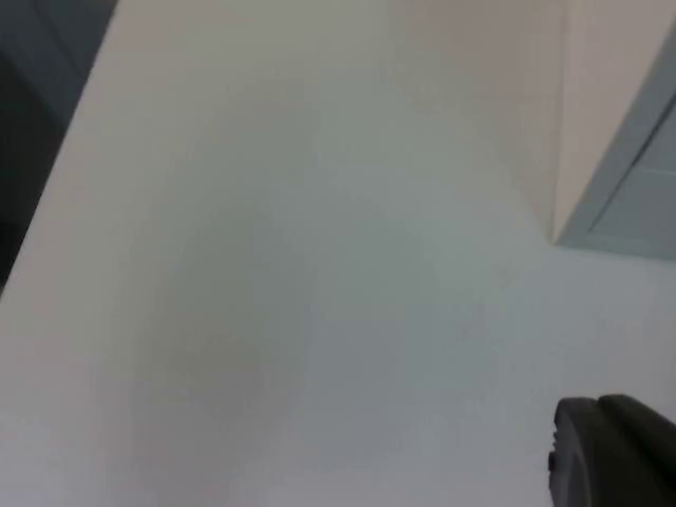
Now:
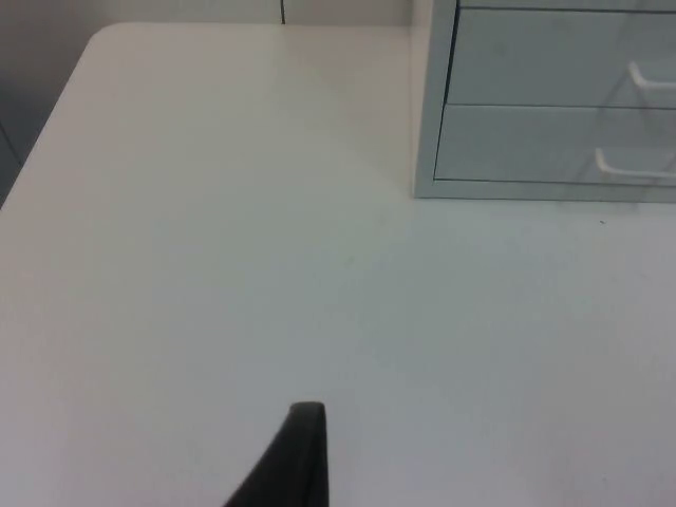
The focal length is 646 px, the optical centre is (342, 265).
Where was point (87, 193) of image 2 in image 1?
[142, 195]
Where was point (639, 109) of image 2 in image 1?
out of view
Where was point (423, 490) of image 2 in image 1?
out of view
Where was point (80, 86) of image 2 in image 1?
[138, 20]
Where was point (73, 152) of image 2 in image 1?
[127, 128]
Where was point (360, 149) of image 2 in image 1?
[487, 158]
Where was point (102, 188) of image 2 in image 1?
[160, 189]
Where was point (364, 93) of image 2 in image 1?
[501, 62]
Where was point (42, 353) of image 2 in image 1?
[85, 429]
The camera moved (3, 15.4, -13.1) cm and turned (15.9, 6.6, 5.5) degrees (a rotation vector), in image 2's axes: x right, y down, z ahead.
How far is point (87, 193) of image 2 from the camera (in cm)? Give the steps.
Same point in image 1: (142, 195)
Lens distortion: small
Without the rotation = (142, 195) rotated by (-15.9, -6.6, -5.5) degrees = (56, 401)
Shift in y = 401 − 193 = 208 px
Pixels from centre = 401 − 265 = 136 px
Depth = (focal length × move down − pixels from centre × move ahead) ÷ shift = (646 × 15.4 − 136 × (-13.1)) ÷ 208 = (9948.4 − (-1781.6)) ÷ 208 = 11730 ÷ 208 = 56.4 cm
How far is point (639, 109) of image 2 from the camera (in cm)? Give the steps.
Same point in image 1: out of view, so can't triangulate
Depth by eye ≈ 47.9 cm
